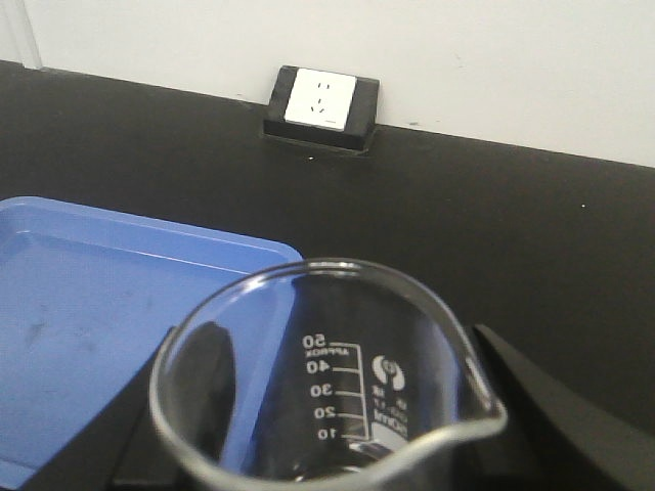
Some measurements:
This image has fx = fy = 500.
How far would I have to move to get from the white wall socket at column 321, row 94 to the blue tray at column 96, row 281 in a straight line? Roughly is fine.
=> 397 millimeters.
How much is the width of the white wall socket? Roughly is fine.
=> 86 millimeters.
Would you say the blue tray or the white wall socket is farther from the camera?
=> The white wall socket.
